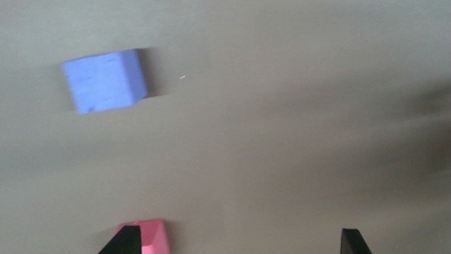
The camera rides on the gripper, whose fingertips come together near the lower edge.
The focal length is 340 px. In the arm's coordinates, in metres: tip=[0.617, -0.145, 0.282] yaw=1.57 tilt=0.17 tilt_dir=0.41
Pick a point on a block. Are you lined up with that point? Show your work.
Block: at (105, 81)
Going straight down, the gripper lands at: (239, 113)
Offset right in the picture: about -0.142 m
Offset up in the picture: about 0.054 m
Picture right, in the arm's axes = (cos(yaw), sin(yaw)) = (cos(1.57), sin(1.57)) = (0.001, 1.000)
Picture up, in the arm's axes = (-sin(yaw), cos(yaw)) = (-1.000, 0.001)
Move = offset right * picture right + offset up * picture up = -0.142 * (0.001, 1.000) + 0.054 * (-1.000, 0.001) = (-0.054, -0.142) m
Goal = tip + move = (0.617, -0.145) + (-0.054, -0.142) = (0.563, -0.287) m
Length of the move = sqrt((-0.054)^2 + (-0.142)^2) = 0.152 m
Lined up (within 0.02 m)? 0.152 >= 0.02, so no
